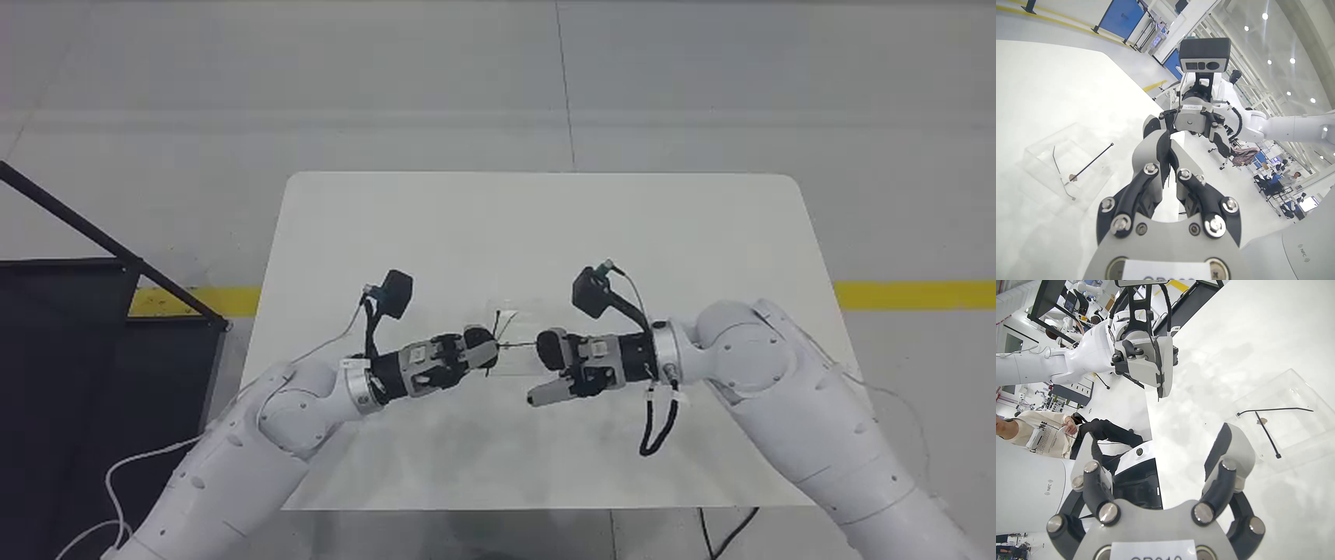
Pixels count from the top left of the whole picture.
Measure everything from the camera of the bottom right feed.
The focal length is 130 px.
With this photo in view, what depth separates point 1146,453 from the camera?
0.65 meters

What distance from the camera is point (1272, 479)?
0.17 meters

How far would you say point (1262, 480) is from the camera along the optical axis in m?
0.18

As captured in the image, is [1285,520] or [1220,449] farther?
[1285,520]

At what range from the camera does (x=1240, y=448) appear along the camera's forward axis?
78 millimetres

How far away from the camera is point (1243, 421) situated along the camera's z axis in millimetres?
218

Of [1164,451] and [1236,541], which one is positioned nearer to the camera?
[1236,541]

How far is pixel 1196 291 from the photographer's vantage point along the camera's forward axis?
75.3 centimetres

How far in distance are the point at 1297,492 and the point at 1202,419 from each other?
0.18m

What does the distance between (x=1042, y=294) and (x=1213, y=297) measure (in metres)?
0.77

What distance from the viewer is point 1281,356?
204 millimetres

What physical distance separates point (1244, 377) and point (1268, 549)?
0.27 m

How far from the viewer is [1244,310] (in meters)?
0.28

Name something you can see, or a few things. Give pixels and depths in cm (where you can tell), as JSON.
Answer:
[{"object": "tray", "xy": [1300, 380], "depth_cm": 17.8}, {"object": "held zip tie", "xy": [1157, 396]}]

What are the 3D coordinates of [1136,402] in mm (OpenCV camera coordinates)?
(-349, -233, 1621)

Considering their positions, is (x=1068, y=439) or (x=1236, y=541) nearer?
(x=1236, y=541)

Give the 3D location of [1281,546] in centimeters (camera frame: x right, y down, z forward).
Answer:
(14.8, 15.6, 14.1)

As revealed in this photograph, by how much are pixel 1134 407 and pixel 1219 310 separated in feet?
4.54
